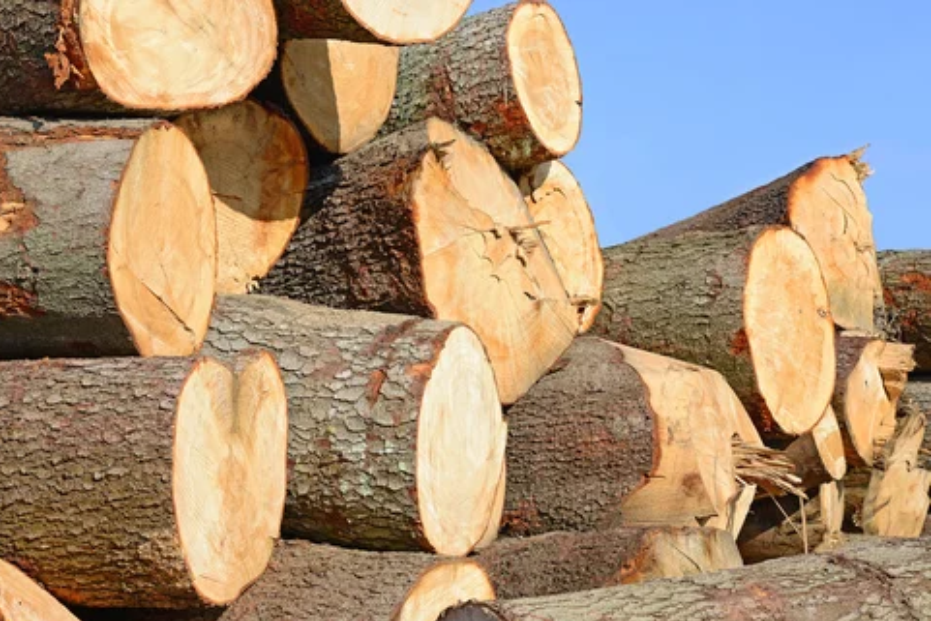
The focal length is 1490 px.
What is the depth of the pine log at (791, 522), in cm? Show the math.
Edge pixels: (737, 538), (844, 511)
Real span ≈ 38.0 cm
Span in the image = √((844 − 737)² + (538 − 511)²) = 110 px
Distance from the camera = focal length × real span / span in the image = 1490 × 38.0 / 110 = 514.7 cm
